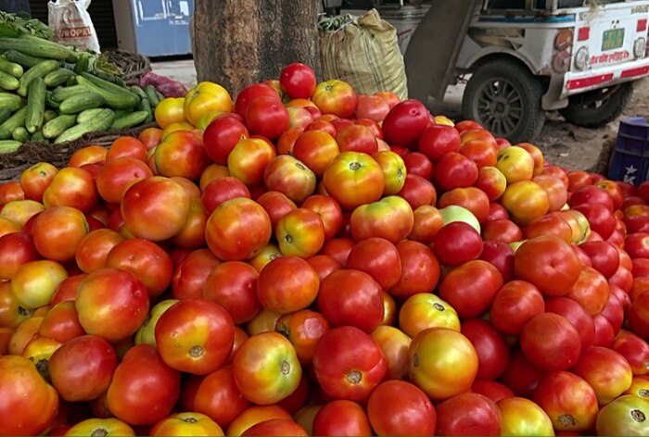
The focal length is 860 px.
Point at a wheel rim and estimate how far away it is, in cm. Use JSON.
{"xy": [499, 106], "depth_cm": 475.0}
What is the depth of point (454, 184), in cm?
243.8
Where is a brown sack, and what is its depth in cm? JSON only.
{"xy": [364, 56], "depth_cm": 393.4}
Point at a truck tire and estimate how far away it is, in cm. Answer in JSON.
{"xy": [505, 100], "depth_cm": 470.1}
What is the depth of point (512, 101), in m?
4.682
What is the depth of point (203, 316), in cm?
211.7
